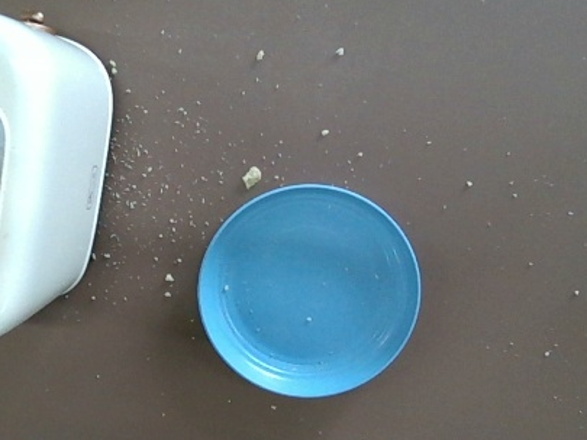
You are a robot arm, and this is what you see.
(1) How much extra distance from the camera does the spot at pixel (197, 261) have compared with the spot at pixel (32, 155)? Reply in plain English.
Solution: About 17.4 cm.
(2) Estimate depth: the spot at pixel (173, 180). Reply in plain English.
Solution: Maybe 50.3 cm.
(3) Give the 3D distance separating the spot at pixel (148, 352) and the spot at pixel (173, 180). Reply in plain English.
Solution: I'd say 16.9 cm.
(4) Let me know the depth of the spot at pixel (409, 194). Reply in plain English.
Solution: The camera is 51.7 cm from the spot at pixel (409, 194).
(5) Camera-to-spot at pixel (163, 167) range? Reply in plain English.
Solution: Roughly 50.1 cm from the viewpoint.
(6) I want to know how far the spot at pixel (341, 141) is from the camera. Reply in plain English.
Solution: I'd estimate 50.6 cm.
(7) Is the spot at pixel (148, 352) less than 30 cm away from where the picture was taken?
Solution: No.
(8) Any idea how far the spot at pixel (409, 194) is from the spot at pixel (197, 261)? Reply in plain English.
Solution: Close to 20.1 cm.
